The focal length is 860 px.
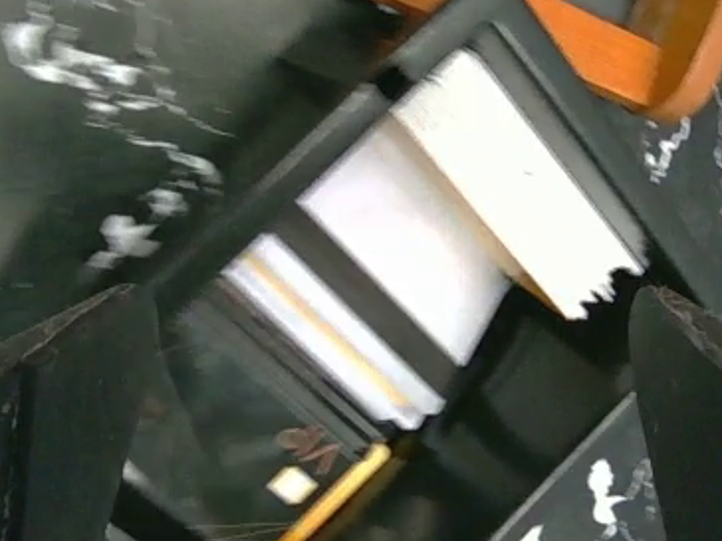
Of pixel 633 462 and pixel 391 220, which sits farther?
pixel 633 462

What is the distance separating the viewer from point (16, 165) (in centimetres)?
23.7

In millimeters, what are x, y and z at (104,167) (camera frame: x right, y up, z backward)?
(-71, 29, -244)

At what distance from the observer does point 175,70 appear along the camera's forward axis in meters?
0.24

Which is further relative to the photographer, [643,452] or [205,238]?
[643,452]

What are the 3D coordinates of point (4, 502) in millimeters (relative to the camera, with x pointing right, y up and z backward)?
(-39, -26, -101)

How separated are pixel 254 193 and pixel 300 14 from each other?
0.289 ft

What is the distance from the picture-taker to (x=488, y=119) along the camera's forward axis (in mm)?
206

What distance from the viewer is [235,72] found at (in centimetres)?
24.6

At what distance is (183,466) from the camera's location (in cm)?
25.2

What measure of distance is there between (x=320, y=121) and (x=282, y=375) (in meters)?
0.09

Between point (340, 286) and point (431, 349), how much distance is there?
0.04 metres

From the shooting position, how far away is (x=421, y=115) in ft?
0.66

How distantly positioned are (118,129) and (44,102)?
0.02 metres

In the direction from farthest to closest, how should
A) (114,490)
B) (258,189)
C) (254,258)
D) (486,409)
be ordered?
(486,409)
(254,258)
(258,189)
(114,490)

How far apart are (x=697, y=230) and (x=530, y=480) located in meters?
0.13

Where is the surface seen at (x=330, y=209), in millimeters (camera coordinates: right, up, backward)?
(-8, 17, -232)

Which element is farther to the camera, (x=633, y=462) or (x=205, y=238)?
(x=633, y=462)

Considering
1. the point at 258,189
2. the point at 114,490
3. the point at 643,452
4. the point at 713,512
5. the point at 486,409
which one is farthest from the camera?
the point at 643,452

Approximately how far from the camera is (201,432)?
24.9 cm

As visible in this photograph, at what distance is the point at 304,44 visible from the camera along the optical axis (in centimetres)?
24.9

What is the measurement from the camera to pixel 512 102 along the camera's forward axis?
204 mm
